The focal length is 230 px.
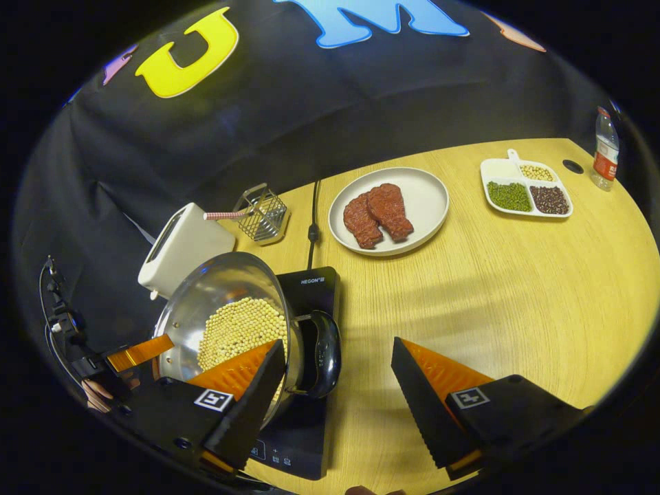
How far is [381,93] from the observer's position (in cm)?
34.5

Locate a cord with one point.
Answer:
[313,236]

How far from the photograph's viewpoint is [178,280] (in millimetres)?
361

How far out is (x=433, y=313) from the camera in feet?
0.767

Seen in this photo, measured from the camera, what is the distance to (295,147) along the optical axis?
48.0 cm

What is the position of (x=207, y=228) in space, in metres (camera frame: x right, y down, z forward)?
(-0.279, -0.050, 0.445)

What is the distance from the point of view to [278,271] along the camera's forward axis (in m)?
0.403

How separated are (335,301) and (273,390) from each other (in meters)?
0.160

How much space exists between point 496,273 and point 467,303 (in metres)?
0.061

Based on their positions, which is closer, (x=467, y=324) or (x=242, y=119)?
(x=467, y=324)

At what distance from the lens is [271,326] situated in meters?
0.245

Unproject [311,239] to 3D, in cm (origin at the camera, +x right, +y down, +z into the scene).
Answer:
(-3.1, -1.5, 37.7)

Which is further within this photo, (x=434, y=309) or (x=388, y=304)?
(x=388, y=304)

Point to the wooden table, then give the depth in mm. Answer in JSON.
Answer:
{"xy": [515, 295], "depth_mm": 188}

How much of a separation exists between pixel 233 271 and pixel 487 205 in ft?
1.303

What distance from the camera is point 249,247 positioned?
497mm

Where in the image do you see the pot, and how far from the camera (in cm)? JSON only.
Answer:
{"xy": [206, 289], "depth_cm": 29.3}

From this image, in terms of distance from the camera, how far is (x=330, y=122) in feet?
1.377

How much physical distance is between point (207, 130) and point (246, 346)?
0.549 meters

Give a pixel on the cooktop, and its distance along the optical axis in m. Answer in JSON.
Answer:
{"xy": [310, 289], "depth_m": 0.274}

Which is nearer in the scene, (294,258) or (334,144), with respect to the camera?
(294,258)

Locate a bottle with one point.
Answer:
(606, 148)
